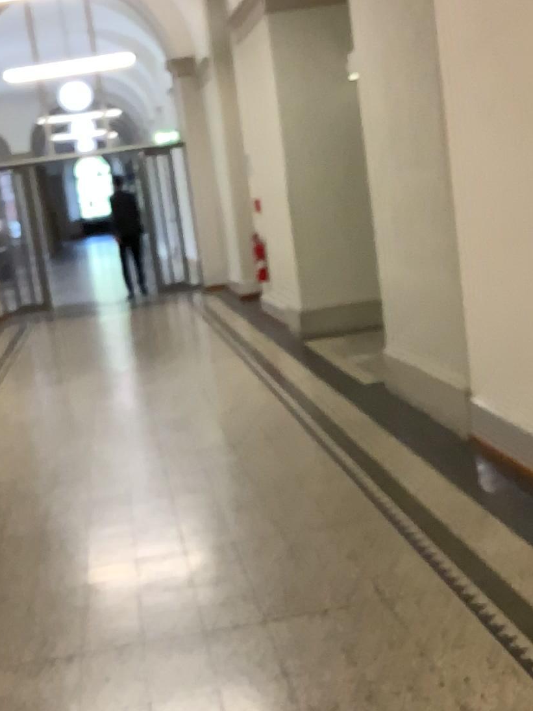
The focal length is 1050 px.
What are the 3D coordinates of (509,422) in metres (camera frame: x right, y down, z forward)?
(1.09, 0.30, 4.75)

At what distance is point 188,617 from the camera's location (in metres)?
3.51

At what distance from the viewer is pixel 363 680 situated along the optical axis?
2.94 metres

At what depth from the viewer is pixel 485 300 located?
187 inches

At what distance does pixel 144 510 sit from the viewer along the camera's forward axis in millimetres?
4749

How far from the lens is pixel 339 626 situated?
3.31m

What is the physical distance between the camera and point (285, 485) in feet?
16.0

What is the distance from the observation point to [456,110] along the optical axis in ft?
15.8

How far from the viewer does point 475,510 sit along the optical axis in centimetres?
422

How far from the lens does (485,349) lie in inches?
191

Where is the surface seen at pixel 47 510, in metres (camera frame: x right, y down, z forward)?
(-1.04, 0.73, 4.93)
